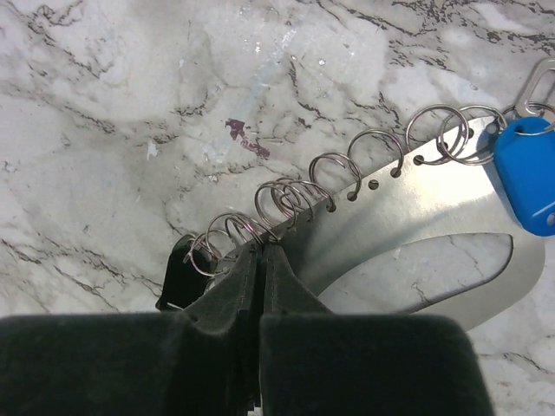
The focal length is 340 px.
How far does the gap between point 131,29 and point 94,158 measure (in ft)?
0.221

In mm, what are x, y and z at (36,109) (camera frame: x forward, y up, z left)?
(181, 54, 131)

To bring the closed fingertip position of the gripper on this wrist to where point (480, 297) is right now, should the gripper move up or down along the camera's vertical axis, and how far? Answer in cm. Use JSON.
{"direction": "down", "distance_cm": 1.8}

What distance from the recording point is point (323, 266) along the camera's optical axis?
0.158 metres

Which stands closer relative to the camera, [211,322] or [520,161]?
[211,322]

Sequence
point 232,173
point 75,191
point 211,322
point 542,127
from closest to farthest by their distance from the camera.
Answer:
point 211,322
point 542,127
point 232,173
point 75,191

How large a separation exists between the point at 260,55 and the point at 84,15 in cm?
9.1

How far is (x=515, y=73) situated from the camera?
12.5 centimetres

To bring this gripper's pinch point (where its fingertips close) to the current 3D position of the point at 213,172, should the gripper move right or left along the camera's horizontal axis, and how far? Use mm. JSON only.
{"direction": "left", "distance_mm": 26}

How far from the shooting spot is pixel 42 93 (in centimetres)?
17.8

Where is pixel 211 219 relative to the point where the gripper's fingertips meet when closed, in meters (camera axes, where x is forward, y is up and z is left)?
(0.021, 0.015, 0.029)

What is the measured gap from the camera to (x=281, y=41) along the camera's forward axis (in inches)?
5.62

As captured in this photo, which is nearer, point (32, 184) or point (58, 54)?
point (58, 54)

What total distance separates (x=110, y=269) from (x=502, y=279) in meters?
0.197

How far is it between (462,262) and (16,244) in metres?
0.249

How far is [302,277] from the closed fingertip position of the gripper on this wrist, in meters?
0.024

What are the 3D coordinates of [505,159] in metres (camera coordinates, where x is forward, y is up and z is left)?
(0.123, 0.019, -0.082)

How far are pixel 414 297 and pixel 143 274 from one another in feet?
0.463

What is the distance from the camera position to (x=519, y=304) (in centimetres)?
14.3

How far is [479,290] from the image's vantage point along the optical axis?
0.145 meters

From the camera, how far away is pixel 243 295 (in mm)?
89

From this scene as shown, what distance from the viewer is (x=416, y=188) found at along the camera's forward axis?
140mm

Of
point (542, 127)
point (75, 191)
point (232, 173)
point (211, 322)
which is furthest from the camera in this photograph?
point (75, 191)

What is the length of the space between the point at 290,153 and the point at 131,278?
115 millimetres

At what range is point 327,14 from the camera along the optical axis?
0.447 ft

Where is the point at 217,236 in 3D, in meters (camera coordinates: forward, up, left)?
(0.171, -0.013, 0.032)

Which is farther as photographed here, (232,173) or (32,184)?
(32,184)
